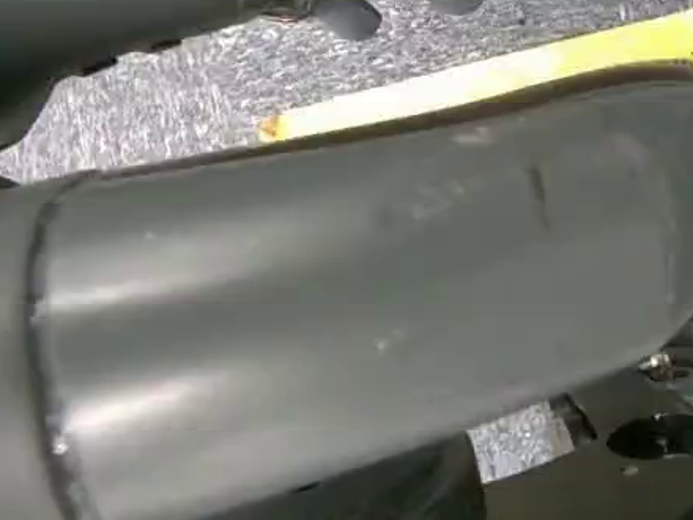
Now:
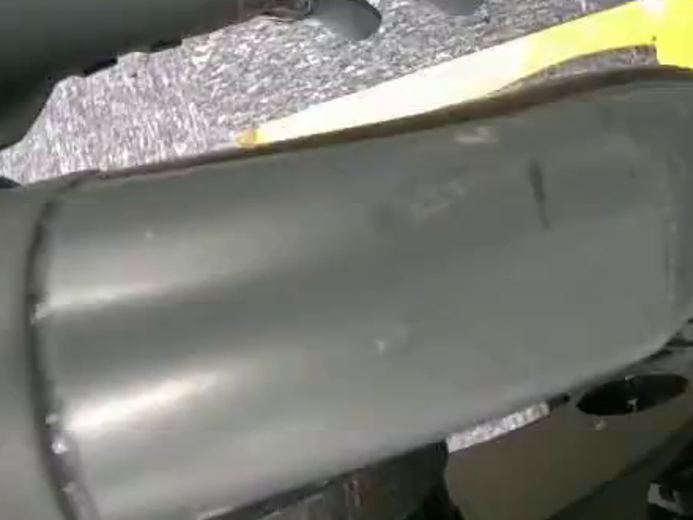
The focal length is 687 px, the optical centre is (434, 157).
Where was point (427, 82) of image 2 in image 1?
[455, 81]
